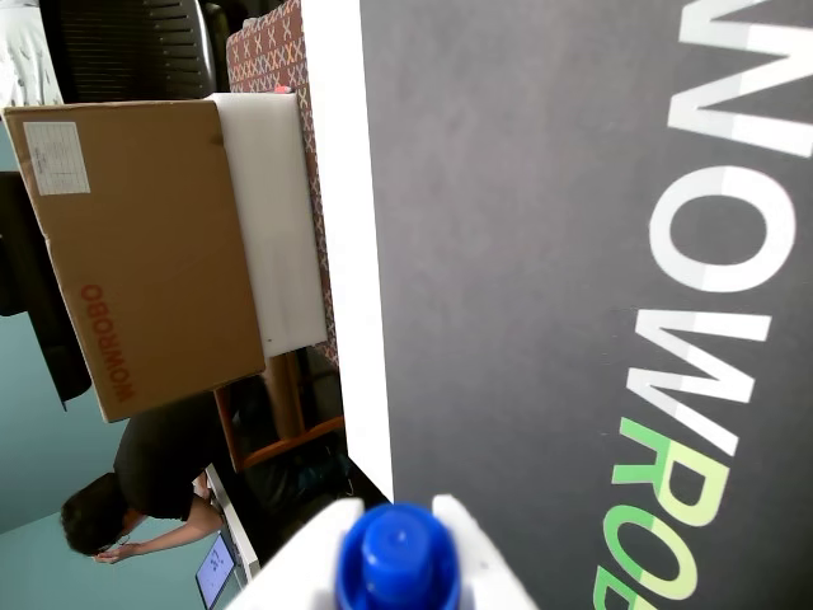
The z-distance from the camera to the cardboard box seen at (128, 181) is 54 centimeters.
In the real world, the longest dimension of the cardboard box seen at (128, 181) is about 40 centimeters.
